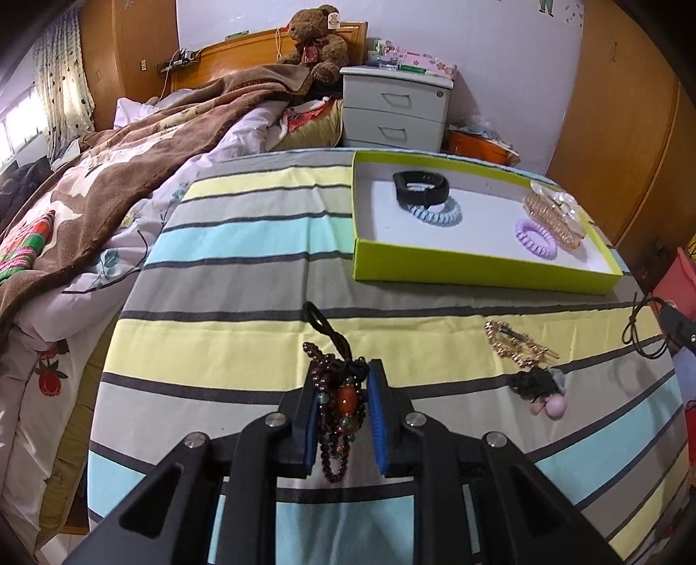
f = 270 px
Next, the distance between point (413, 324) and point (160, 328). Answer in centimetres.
17.0

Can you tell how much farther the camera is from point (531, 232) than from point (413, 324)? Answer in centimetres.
6.6

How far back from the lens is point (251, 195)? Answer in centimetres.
24.8

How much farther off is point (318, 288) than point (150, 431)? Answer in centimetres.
6.5

